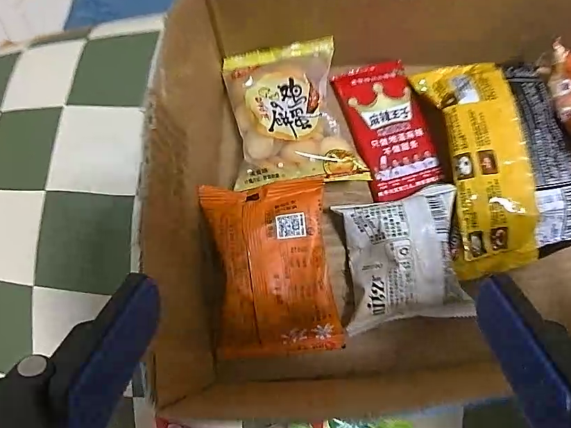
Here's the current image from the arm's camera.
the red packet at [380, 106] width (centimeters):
5.5
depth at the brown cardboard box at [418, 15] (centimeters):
28.9
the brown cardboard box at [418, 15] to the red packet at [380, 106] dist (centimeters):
7.4
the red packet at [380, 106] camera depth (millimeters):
318
